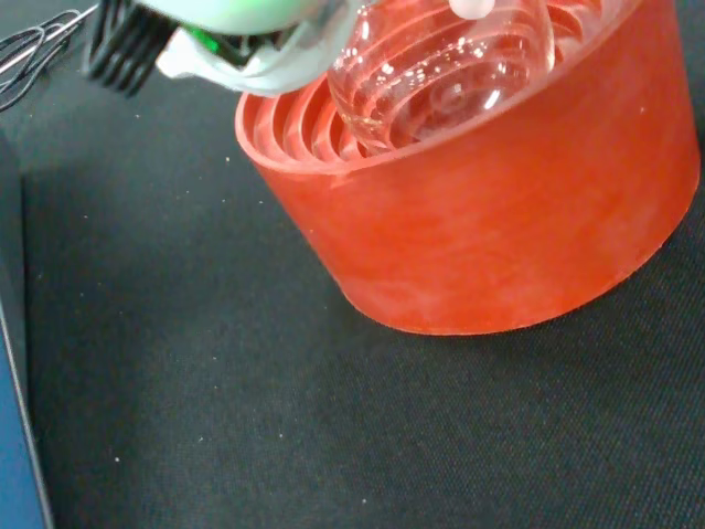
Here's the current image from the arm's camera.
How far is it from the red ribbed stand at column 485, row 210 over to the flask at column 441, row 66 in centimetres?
4.5 cm

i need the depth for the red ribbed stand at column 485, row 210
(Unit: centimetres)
12.0 cm

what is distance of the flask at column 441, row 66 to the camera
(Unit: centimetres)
14.9 cm

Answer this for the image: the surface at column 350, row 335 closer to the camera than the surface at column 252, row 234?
yep

